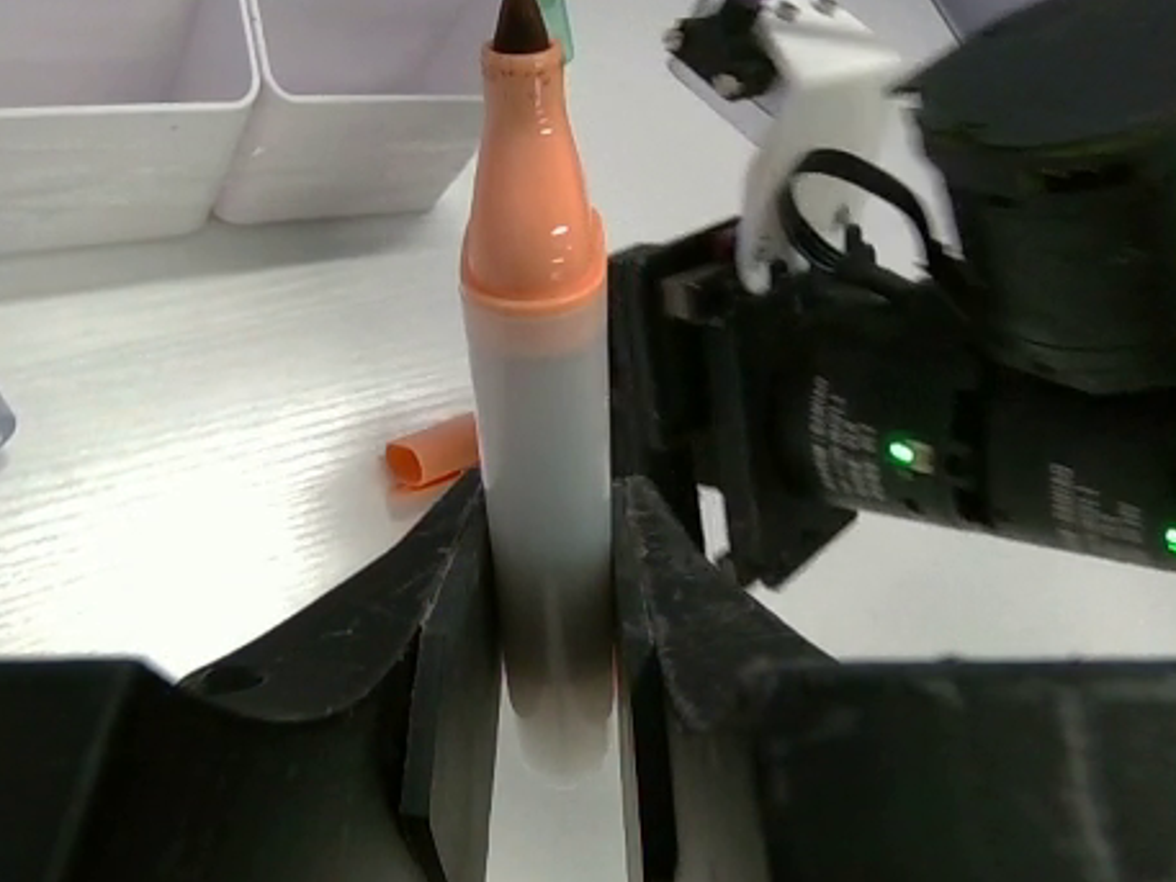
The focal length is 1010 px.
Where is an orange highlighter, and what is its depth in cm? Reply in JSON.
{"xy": [531, 258], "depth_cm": 9.1}
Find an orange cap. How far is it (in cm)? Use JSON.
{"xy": [441, 451], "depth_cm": 33.7}
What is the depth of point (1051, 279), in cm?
17.3
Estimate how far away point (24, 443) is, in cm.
28.2
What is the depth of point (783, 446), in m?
0.250
